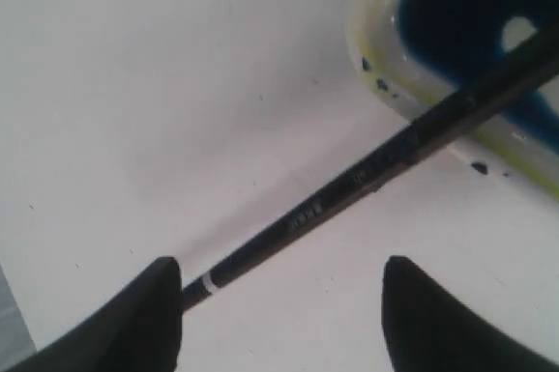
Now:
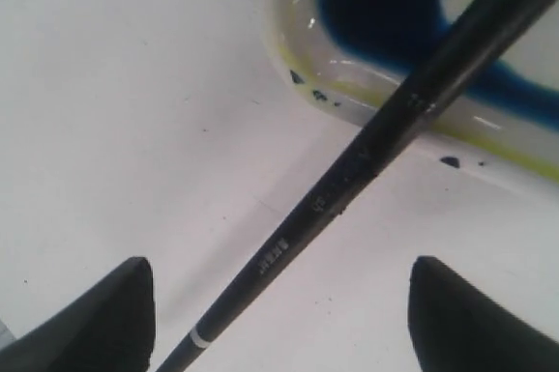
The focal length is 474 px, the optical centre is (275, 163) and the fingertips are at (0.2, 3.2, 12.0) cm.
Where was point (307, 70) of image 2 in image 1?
[377, 60]
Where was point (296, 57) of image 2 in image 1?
[370, 47]
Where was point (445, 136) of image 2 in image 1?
[479, 144]
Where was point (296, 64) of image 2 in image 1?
[369, 53]
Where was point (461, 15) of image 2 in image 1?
[515, 48]
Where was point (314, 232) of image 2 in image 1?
[348, 201]
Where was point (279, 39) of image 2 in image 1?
[361, 29]
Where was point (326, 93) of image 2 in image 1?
[388, 84]
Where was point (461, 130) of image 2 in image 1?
[494, 143]
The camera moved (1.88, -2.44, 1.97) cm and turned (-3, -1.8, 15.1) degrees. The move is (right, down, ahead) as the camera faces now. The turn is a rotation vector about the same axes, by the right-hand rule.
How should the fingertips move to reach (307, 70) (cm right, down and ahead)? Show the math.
Match in image 1: (377, 60)
Lens distortion: small
Corrected for the turn = (377, 60) rotated by (3, 1.8, -15.1) degrees = (360, 8)
Shift in y = 8 - 70 = -62 px
Pixels from centre = 8 - 163 = -155 px
Depth = (focal length * move down - pixels from centre * move ahead) / shift = (474 * (-2.44) - (-155) * 1.97) / (-62) = (-1156.56 - (-305.35)) / (-62) = -851.21 / (-62) = 13.7 cm
Right of the camera = (x - centre x) * depth / focal length = (307 - 275) * 13.7 / 474 = 0.9 cm
Down from the camera = (y - centre y) * depth / focal length = (70 - 163) * 13.7 / 474 = -2.7 cm
Offset = (right, down, depth) - fingertips = (0.9, -2.7, 13.7) - (0.2, 3.2, 12.0) = (0.7, -5.9, 1.7) cm
Is that point where the fingertips would close? no
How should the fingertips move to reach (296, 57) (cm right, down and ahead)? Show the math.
Match in image 1: (370, 47)
Lens distortion: small
Corrected for the turn = (370, 47) rotated by (3, 1.8, -15.1) degrees = (349, -3)
Shift in y = -3 - 57 = -60 px
Pixels from centre = -3 - 163 = -166 px
Depth = (focal length * move down - pixels from centre * move ahead) / shift = (474 * (-2.44) - (-166) * 1.97) / (-60) = (-1156.56 - (-327.02)) / (-60) = -829.54 / (-60) = 13.8 cm
Right of the camera = (x - centre x) * depth / focal length = (296 - 275) * 13.8 / 474 = 0.6 cm
Down from the camera = (y - centre y) * depth / focal length = (57 - 163) * 13.8 / 474 = -3.1 cm
Offset = (right, down, depth) - fingertips = (0.6, -3.1, 13.8) - (0.2, 3.2, 12.0) = (0.4, -6.3, 1.8) cm
Is that point where the fingertips would close? no
